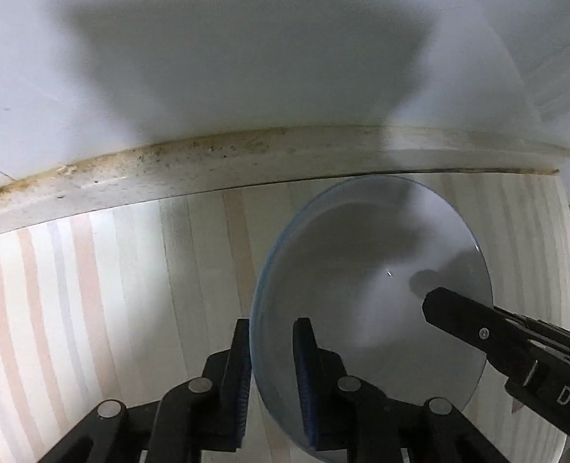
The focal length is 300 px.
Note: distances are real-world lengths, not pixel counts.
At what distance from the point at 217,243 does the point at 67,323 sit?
106 millimetres

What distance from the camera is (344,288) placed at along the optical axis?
143 mm

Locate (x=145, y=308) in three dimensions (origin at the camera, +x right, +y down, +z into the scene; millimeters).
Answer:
(-78, 42, 151)

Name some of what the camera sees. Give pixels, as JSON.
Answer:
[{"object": "white wall", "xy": [219, 15]}, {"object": "stained strip", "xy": [170, 171]}]

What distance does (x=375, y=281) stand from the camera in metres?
0.145

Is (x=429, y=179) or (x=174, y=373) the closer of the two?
(x=174, y=373)

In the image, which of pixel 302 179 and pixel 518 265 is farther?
pixel 518 265

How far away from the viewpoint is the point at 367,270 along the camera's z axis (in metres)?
0.145

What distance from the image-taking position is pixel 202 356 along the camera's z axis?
0.153m

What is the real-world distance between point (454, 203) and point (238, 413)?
0.214m

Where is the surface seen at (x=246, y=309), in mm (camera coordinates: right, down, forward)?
(-21, 44, 163)

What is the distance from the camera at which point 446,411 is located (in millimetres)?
60

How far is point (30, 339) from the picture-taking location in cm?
12.8

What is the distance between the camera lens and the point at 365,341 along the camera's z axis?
142mm

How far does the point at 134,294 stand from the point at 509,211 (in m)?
0.312

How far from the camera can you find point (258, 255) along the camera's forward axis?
0.556 ft

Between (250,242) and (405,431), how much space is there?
12.8 centimetres
